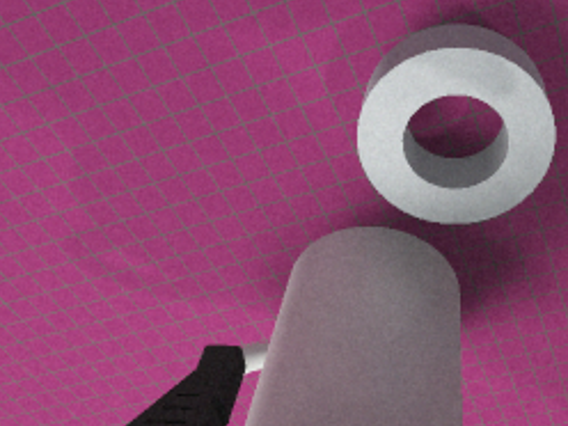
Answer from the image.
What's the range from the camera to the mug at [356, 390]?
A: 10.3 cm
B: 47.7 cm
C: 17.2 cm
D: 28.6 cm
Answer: C
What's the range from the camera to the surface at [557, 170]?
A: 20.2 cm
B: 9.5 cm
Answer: A
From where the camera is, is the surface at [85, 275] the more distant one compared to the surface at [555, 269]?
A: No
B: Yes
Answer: B
